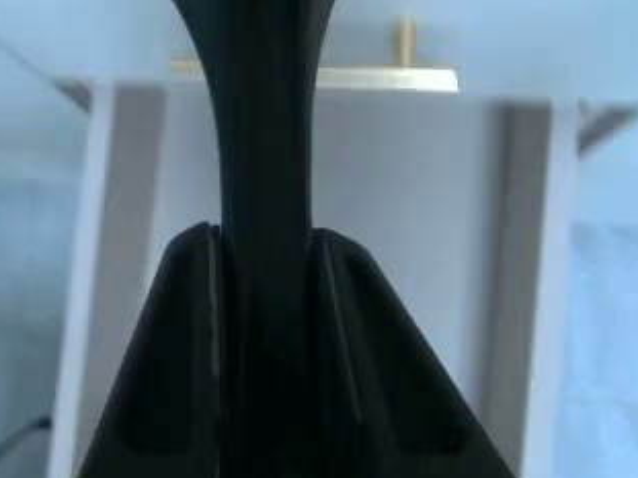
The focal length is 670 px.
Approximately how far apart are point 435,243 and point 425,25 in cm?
30.3

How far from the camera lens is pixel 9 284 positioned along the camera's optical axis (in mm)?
1077

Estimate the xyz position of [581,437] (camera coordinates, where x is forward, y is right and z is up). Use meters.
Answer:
(1.007, 0.369, -0.285)

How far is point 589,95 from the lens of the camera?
1.619 feet

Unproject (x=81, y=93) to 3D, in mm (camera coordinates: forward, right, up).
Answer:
(541, -199, 122)

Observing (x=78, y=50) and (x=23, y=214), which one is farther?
(x=23, y=214)

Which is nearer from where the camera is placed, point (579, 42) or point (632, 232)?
point (579, 42)

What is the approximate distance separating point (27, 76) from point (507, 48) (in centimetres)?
32.5

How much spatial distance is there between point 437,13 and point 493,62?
0.09 meters

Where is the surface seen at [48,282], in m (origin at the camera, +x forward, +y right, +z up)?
(1.074, -0.456, -0.072)

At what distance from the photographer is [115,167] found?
537 millimetres

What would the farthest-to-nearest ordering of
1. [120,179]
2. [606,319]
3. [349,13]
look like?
1. [606,319]
2. [120,179]
3. [349,13]

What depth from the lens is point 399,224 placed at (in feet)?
2.17

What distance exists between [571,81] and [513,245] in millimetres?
166

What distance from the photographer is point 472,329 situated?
640 millimetres

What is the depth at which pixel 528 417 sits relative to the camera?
0.51 metres

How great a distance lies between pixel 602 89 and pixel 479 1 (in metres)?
0.17

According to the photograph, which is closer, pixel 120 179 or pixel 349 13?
pixel 349 13

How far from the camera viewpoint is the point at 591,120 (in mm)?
551

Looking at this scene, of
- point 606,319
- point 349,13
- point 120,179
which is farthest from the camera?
point 606,319

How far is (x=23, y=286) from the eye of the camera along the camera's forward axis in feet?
3.53

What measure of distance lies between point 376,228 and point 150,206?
0.715ft

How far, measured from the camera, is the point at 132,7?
1.156 ft
